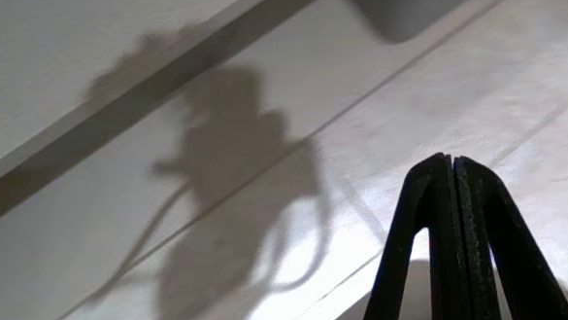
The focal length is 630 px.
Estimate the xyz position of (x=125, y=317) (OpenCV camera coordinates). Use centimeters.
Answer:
(-15.9, 16.2, 67.6)

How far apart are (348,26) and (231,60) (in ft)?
0.420

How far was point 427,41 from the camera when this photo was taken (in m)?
0.731

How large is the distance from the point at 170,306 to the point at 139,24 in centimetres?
45.7

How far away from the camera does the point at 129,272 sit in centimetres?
65.6

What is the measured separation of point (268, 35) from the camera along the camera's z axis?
682mm

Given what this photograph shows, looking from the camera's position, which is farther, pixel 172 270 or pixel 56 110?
pixel 172 270

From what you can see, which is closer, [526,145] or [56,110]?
[56,110]

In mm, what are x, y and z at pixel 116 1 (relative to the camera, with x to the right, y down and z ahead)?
(-65, -63, 274)

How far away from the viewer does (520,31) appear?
28.60 inches

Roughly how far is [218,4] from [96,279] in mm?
443

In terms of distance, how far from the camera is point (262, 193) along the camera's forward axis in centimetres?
69.5

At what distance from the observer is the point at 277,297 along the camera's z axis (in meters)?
0.680

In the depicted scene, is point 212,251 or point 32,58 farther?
point 212,251

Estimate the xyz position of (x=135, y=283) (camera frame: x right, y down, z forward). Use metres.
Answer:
(-0.150, 0.128, 0.682)

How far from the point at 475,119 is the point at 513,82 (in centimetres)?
6.6

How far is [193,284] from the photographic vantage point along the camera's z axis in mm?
680

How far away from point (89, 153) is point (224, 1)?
0.411 metres

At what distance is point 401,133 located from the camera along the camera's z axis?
70.9cm

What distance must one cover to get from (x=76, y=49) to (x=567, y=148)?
59.8 centimetres

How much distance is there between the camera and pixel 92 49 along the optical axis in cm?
27.2
